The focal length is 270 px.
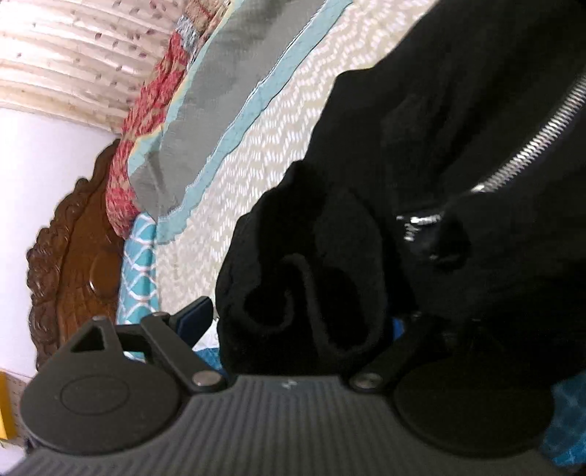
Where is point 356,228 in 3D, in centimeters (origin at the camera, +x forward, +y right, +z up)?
(14.1, 3.5, 0.3)

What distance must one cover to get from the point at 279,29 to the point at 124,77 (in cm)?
116.7

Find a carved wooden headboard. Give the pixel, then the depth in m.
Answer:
(73, 264), 0.848 m

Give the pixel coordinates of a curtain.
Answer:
(73,48)

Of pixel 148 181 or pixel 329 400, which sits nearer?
pixel 329 400

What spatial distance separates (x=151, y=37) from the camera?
93.4 centimetres

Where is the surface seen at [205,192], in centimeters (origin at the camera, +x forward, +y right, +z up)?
(54.8, -17.4, 8.9)

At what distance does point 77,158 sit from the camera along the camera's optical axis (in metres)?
1.148

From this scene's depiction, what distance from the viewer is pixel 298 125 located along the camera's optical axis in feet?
0.984

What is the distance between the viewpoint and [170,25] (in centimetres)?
91.2

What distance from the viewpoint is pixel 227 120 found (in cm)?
54.5

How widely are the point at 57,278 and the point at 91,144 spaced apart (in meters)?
0.859

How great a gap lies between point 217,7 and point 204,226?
0.803m

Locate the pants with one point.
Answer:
[439, 109]

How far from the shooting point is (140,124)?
94.9 cm

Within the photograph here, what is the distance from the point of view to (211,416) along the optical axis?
0.145 ft

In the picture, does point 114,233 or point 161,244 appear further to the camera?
point 114,233

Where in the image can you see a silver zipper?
(530, 146)

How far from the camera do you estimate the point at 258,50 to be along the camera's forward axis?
48.8cm

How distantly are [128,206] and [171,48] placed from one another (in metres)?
0.672

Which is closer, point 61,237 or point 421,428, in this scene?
point 421,428
